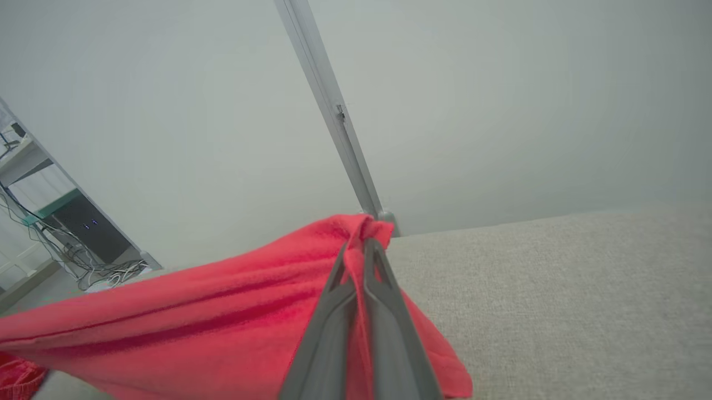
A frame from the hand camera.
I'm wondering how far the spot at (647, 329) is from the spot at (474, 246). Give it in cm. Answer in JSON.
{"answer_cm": 15.4}

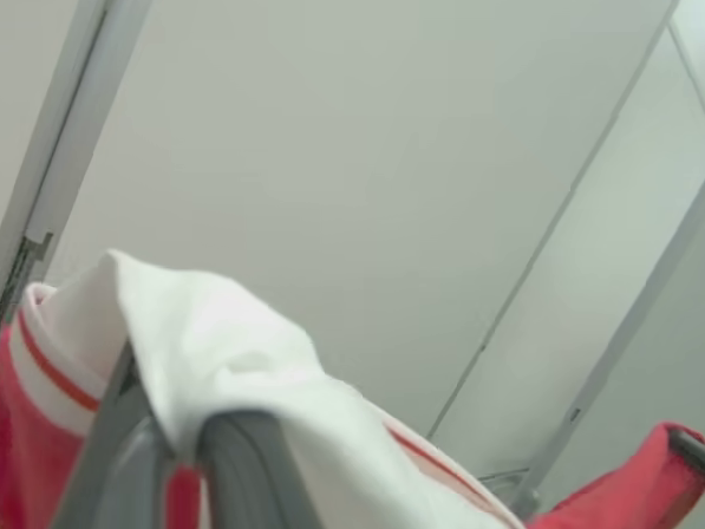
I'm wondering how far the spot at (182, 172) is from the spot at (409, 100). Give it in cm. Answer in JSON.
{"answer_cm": 38.5}

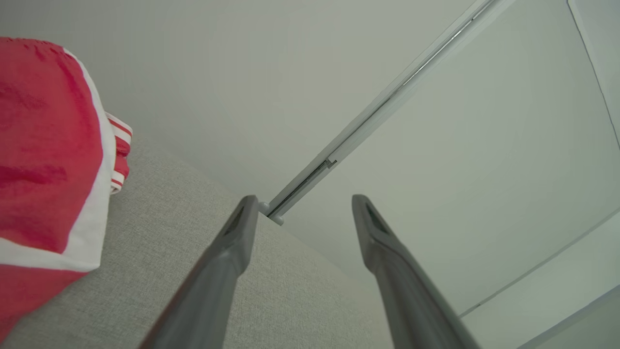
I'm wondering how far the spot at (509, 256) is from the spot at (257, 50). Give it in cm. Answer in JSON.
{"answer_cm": 125.3}

